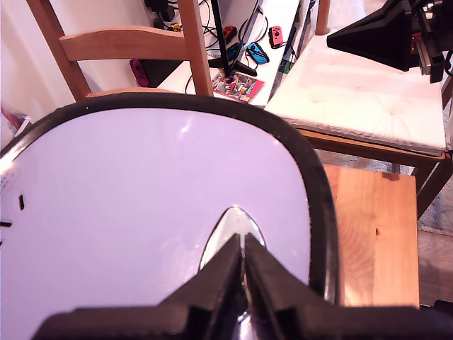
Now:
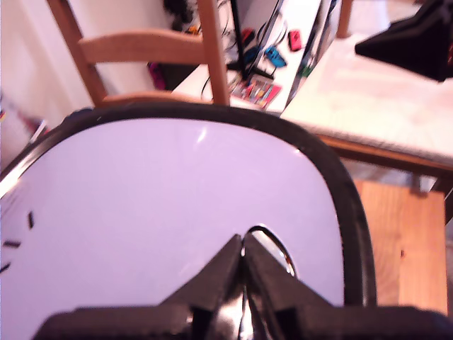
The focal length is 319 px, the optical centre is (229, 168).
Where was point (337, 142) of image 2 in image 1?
[319, 133]
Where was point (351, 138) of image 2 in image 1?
[332, 130]
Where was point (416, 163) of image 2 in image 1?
[394, 151]
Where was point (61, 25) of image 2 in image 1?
[43, 23]
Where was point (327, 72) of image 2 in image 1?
[307, 67]
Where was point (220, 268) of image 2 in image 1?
on the gripper
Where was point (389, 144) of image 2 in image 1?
[368, 134]
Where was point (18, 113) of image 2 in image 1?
[1, 109]
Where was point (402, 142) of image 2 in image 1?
[379, 133]
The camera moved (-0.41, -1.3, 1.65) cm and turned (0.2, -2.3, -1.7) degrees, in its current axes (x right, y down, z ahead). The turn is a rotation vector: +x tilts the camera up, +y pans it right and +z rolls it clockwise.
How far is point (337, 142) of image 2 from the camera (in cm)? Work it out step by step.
Match in image 1: (319, 133)
Lens distortion: small
Without the rotation = (319, 133) rotated by (-0.2, 2.3, 1.7) degrees = (334, 137)
Parallax in y = 137 − 142 = -5 px, too small to triangulate
Depth ≈ 84.5 cm
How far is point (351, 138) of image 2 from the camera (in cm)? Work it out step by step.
Match in image 1: (332, 130)
Lens distortion: small
Without the rotation = (332, 130) rotated by (-0.2, 2.3, 1.7) degrees = (347, 134)
Parallax in x = 347 − 351 = -4 px, too small to triangulate
Depth ≈ 82.7 cm
